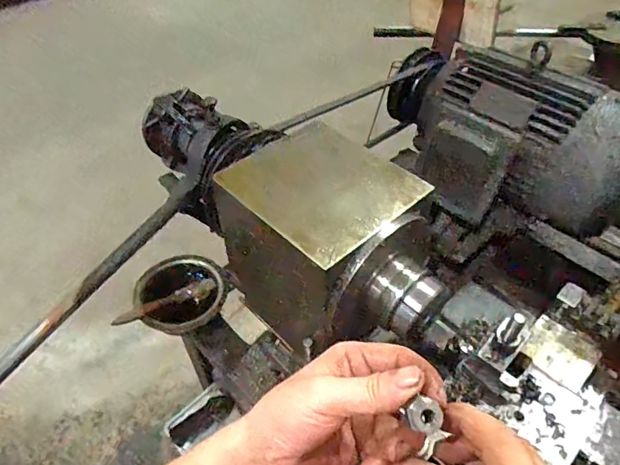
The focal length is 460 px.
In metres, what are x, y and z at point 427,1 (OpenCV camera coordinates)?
(0.234, -0.459, 0.913)

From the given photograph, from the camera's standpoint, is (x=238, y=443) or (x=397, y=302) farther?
(x=397, y=302)

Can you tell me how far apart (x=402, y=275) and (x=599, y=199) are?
308mm

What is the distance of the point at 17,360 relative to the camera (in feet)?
1.465

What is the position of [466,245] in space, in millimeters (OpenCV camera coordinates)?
(222, 18, 653)

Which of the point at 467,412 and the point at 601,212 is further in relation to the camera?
the point at 601,212

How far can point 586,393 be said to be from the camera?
46.5cm

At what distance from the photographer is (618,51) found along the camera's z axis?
3.657 feet

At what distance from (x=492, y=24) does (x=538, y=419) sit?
2.304ft

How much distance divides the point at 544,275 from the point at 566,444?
27.1 cm

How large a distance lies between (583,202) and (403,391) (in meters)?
0.461

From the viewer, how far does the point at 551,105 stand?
1.957 ft

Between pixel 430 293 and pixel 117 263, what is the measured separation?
0.340 meters

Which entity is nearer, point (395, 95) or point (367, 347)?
point (367, 347)

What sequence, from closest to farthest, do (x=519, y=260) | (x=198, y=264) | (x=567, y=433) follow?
(x=567, y=433), (x=519, y=260), (x=198, y=264)

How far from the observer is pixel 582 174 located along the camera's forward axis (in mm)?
570

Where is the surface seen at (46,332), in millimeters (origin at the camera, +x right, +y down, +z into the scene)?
(-266, 101, 463)

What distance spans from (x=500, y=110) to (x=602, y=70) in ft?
2.476

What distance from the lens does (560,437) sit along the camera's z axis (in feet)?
1.269

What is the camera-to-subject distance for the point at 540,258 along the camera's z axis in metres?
0.608

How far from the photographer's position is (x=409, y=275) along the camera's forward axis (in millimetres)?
445

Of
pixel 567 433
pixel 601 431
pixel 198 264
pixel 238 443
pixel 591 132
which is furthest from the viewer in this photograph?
pixel 198 264

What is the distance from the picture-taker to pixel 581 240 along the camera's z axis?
1.929 feet
